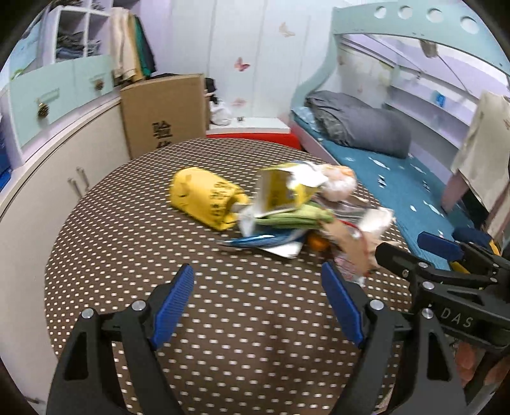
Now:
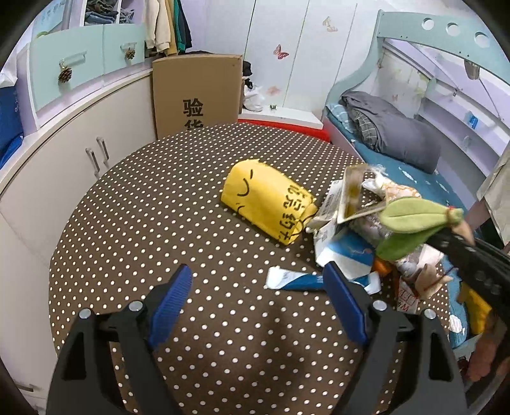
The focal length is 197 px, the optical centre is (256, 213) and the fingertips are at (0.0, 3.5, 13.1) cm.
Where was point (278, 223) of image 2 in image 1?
[208, 213]
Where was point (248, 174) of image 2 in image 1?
[184, 178]
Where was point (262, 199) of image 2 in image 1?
[197, 196]
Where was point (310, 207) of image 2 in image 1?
[238, 197]
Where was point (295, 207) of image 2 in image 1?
[219, 197]
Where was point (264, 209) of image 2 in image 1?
[199, 204]
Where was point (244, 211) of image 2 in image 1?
[188, 209]
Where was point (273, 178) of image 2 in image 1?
[205, 178]
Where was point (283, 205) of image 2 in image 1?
[209, 197]
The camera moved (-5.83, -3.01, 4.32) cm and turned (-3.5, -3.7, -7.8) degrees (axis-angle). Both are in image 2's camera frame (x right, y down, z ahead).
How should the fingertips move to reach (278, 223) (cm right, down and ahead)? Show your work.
Match in image 1: (208, 213)
Lens distortion: small
Corrected for the turn = (208, 213) rotated by (3.5, 3.7, 7.8) degrees = (222, 195)
Disparity in x = 222 - 278 = -56 px
Pixels from centre = 222 - 256 = -34 px
Depth = (focal length × move right - pixels from centre × move ahead) / disparity = (197 × (-5.83) - (-34) × 4.32) / (-56) = (-1148.51 - (-146.88)) / (-56) = -1001.63 / (-56) = 17.9 cm
Right of the camera = (x - centre x) × depth / focal length = (278 - 256) × 17.9 / 197 = 2.0 cm
Down from the camera = (y - centre y) × depth / focal length = (223 - 213) × 17.9 / 197 = 0.9 cm
Offset = (right, down, depth) - fingertips = (2.0, 0.9, 17.9) - (0.0, 3.5, 13.1) = (2.0, -2.6, 4.8) cm
Would closing now pinch that exact spot? no
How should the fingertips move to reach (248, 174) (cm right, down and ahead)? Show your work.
Match in image 1: (184, 178)
Lens distortion: too large to triangulate
Depth by eye ≈ 19.8 cm
Right of the camera = (x - centre x) × depth / focal length = (248 - 256) × 19.8 / 197 = -0.8 cm
Down from the camera = (y - centre y) × depth / focal length = (174 - 213) × 19.8 / 197 = -3.9 cm
Offset = (right, down, depth) - fingertips = (-0.8, -3.9, 19.8) - (0.0, 3.5, 13.1) = (-0.8, -7.4, 6.7) cm
Would closing now pinch that exact spot? no
